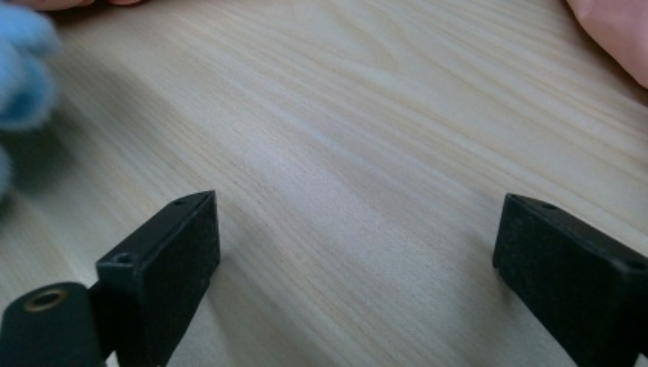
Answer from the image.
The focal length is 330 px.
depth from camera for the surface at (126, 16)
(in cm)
around 15.7 cm
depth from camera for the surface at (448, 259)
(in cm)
around 10.2 cm
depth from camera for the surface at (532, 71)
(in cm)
around 14.1 cm
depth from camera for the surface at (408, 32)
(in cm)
around 15.2 cm
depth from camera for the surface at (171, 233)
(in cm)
around 6.1 cm
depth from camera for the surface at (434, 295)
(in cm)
around 9.7 cm
